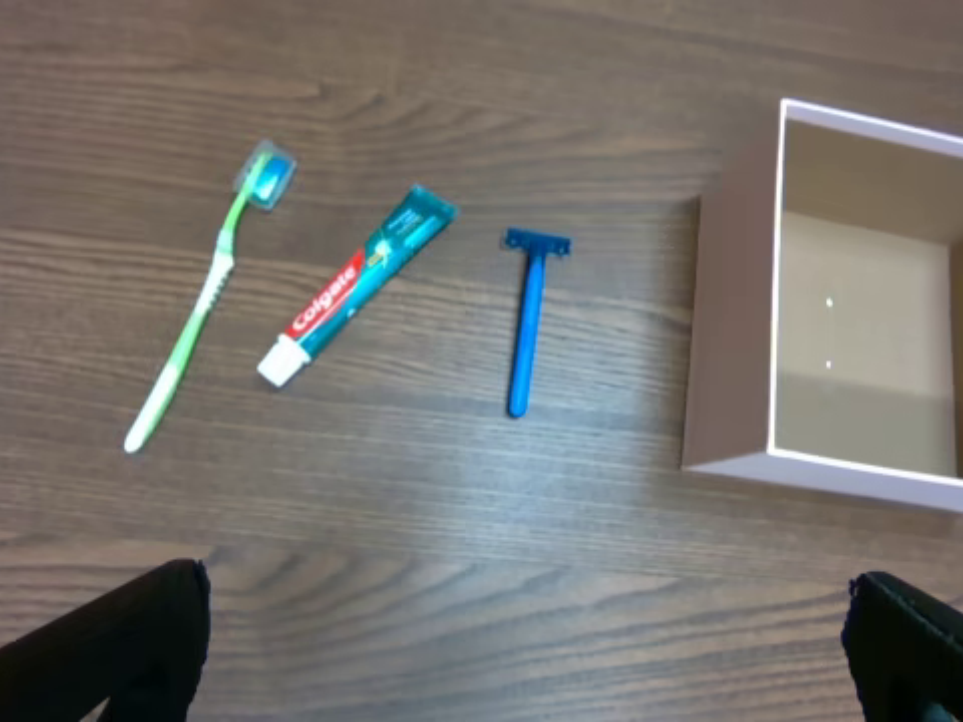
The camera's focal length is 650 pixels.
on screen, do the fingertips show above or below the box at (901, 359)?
below
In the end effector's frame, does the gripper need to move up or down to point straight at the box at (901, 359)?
down
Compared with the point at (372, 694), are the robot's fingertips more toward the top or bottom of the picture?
top
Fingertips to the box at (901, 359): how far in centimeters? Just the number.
41
